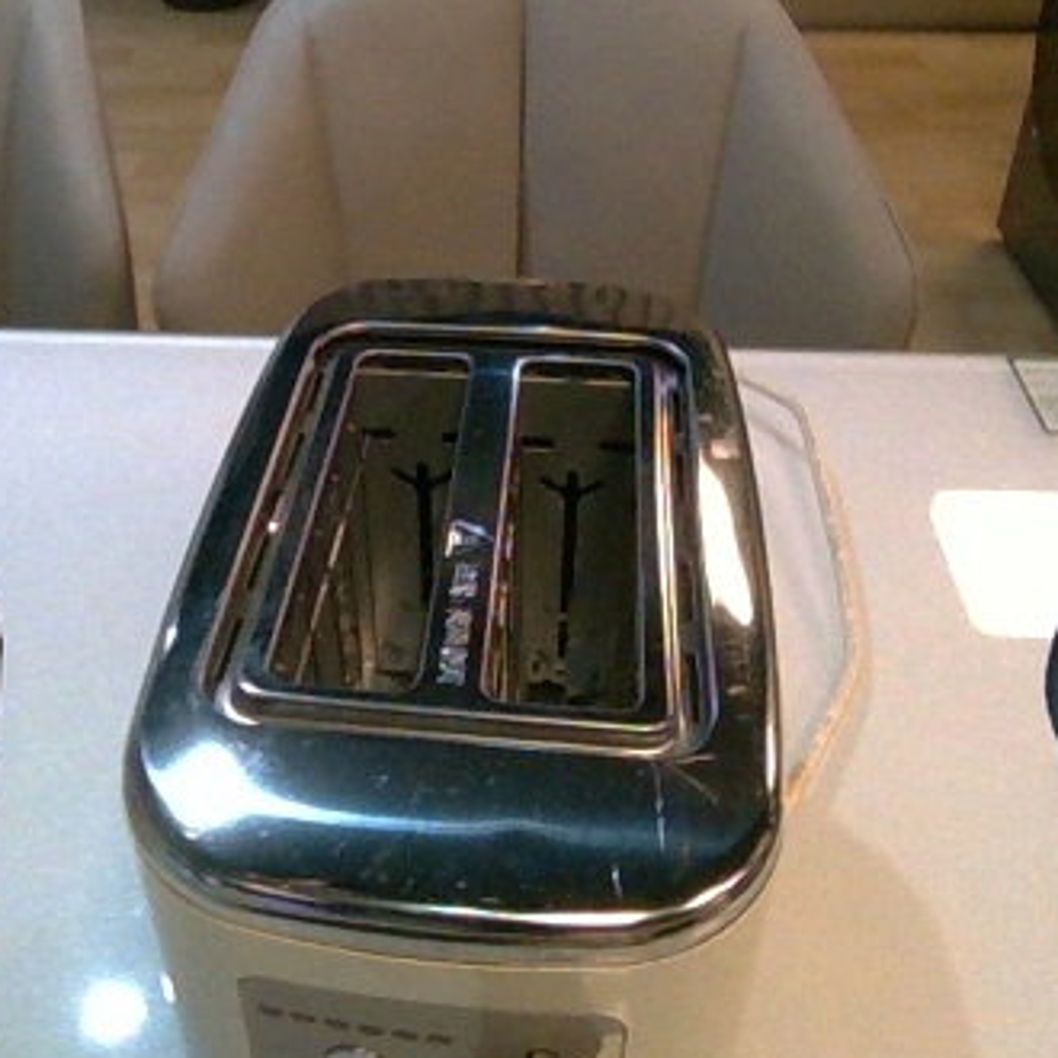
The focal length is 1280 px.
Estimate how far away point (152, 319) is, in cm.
89.6
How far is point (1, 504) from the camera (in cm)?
67.3
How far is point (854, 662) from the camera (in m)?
0.56
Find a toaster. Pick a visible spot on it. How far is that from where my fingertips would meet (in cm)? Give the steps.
Where the fingertips would meet: pixel (517, 632), depth ~ 10.0 cm
Toaster: pixel (456, 738), depth ~ 29.2 cm
Ahead = object depth - fingertip depth = 29.2 - 10.0 = 19.2 cm
Right of the fingertips ~ 0.1 cm
Down from the fingertips ~ 6.8 cm
Distance = sqrt(ahead**2 + right**2 + down**2) = sqrt(19.2**2 + 0.1**2 + 6.8**2) = 20.4 cm
